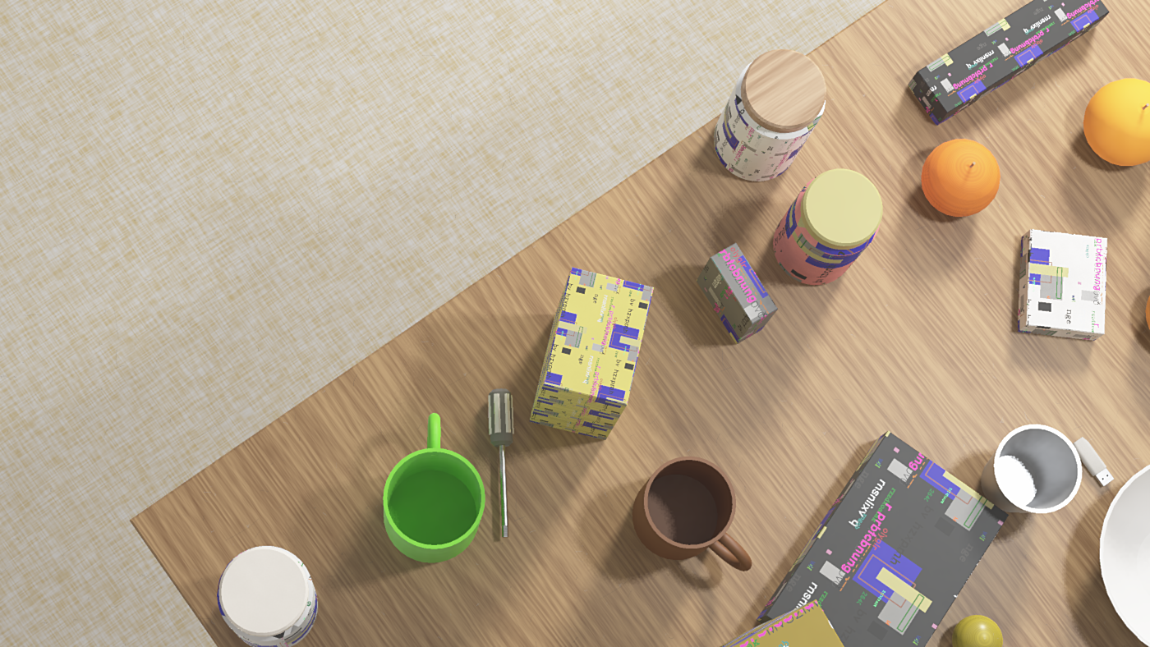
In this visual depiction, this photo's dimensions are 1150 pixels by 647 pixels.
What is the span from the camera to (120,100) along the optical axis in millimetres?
2633

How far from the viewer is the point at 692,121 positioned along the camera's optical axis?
8.865 ft

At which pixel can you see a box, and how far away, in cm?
[591,354], 154.8 cm

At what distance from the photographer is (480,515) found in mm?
1573

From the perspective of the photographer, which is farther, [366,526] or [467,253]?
[467,253]

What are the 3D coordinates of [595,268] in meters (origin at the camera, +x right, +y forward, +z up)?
(0.018, 1.732, 0.049)

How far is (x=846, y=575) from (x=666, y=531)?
0.518 ft

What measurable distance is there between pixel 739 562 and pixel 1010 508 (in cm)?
24.7

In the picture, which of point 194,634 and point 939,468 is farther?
point 194,634

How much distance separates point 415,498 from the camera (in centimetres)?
166.4

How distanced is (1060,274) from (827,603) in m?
0.373

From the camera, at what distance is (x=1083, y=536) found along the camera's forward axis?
171.5cm

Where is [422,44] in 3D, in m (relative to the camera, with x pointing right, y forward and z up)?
(-0.211, 2.692, 0.386)

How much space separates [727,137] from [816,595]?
40.6 centimetres

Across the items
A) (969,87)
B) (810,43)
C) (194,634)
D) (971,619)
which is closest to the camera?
(971,619)

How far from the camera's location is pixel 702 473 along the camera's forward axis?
1.656 meters

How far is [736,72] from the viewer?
2.725m

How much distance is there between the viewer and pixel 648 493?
1.684 metres
